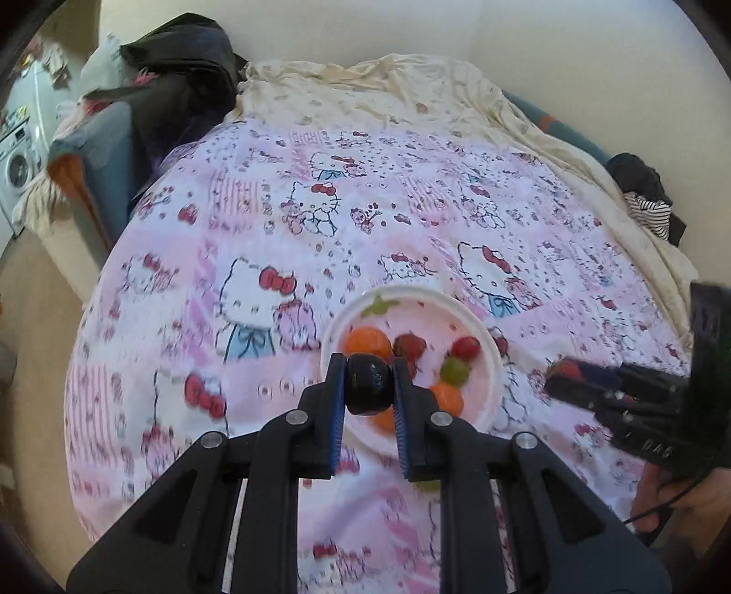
Relative to the dark round grape located at x=368, y=383, the bed located at x=319, y=219 is further back by 0.29 m.
The depth offset of the point at x=461, y=139 relative to the point at x=563, y=364 is 0.65 m.
Relative to the camera, the point at x=284, y=194 sits at a depth of 0.41 m.
The camera is separated from the crumpled cream blanket located at x=411, y=92 by 0.99 m.
Given the white plate located at x=491, y=360 and the point at x=478, y=243, the farther one from the lens is the point at x=478, y=243.
